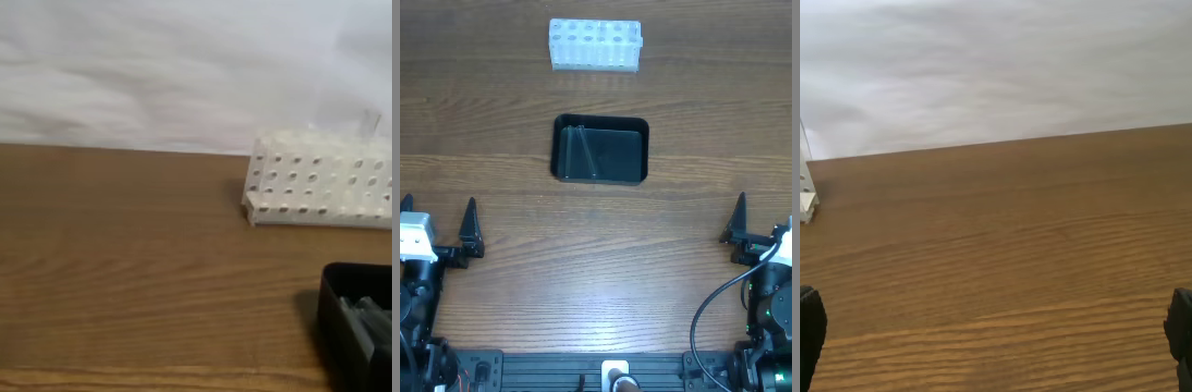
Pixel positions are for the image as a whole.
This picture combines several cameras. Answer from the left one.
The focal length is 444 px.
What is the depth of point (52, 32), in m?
0.553
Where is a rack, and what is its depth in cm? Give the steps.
Location: (336, 181)
Endpoints: (335, 134), (335, 226)
Size in pixels = 226 - 134 = 92 px
Actual size ≈ 10.1 cm
Distance = focal length × actual size / size in pixels = 444 × 10.1 / 92 = 48.7 cm
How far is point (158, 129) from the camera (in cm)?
62.4
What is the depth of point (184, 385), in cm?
30.0
